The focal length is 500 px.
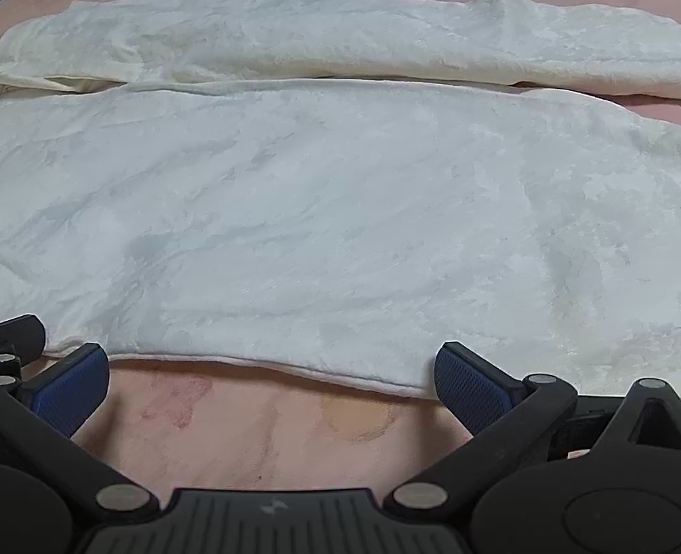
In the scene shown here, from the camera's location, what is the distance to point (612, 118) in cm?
21.8

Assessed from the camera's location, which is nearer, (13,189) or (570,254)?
(570,254)

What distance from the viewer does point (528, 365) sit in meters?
0.15

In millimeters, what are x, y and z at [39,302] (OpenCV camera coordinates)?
(-113, 11, 167)

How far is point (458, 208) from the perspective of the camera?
19.1 cm

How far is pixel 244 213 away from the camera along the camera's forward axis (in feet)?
0.64

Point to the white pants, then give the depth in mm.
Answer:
[312,223], 190 mm

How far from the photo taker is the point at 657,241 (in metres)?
0.17

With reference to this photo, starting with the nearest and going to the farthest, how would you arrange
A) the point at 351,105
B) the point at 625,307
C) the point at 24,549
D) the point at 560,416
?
the point at 24,549 < the point at 560,416 < the point at 625,307 < the point at 351,105

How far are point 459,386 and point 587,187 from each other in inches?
4.87

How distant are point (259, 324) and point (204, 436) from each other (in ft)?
0.13

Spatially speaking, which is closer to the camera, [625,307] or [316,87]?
[625,307]

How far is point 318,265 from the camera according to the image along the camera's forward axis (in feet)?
0.58

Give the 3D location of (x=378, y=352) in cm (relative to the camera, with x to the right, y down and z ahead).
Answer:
(1.2, 2.3, 15.3)

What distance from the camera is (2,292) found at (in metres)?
0.17

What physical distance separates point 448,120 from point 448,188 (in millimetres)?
46

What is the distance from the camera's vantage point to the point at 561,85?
23.9 cm

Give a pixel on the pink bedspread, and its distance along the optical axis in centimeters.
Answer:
(279, 427), 15.3 centimeters

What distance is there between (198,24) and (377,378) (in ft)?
0.76
